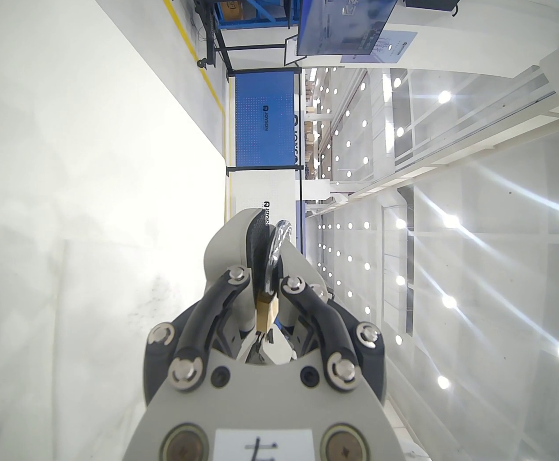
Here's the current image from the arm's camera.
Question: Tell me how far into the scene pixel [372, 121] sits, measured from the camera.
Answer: approximately 5743 mm

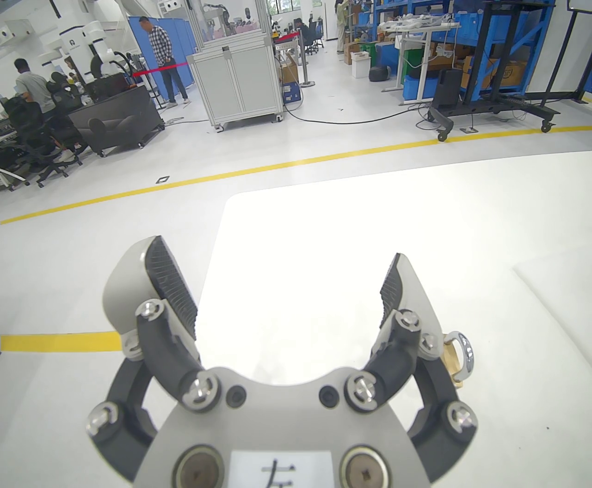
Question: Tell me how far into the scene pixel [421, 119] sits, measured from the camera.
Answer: approximately 2244 mm

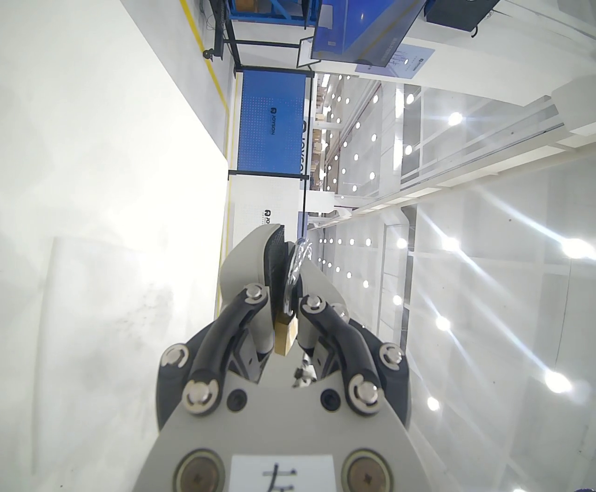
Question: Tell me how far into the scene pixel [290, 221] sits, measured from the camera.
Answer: approximately 3437 mm

